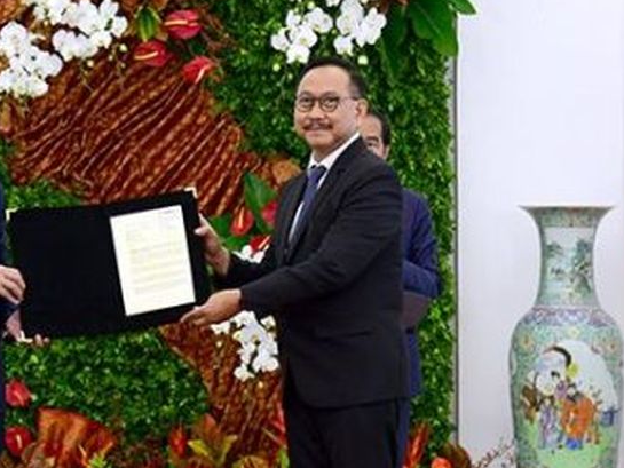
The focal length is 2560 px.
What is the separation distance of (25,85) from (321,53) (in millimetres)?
1206

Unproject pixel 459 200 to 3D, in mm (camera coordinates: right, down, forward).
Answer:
(612, -137, 10707)

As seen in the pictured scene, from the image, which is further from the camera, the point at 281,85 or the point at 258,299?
the point at 281,85

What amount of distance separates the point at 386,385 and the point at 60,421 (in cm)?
395

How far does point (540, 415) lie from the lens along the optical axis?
9994mm

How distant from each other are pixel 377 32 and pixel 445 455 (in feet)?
5.60

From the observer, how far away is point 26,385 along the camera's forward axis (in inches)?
406

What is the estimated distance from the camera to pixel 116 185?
1039 cm

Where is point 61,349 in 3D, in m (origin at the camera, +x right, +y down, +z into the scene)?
(-1.01, 0.47, 10.34)

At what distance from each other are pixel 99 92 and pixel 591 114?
2049 mm

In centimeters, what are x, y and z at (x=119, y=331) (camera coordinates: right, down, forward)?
(-50, 25, 663)

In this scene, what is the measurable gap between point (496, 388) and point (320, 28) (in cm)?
191

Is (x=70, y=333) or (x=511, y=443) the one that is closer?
(x=70, y=333)

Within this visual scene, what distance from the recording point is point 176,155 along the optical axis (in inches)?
410

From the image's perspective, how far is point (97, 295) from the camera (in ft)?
21.6

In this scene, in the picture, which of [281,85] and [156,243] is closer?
[156,243]

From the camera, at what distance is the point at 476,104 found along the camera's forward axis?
10.8m

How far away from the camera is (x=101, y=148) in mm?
10391

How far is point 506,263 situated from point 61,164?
190 cm

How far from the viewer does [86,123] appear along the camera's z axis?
409 inches

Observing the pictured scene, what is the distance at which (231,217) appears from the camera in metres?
10.3
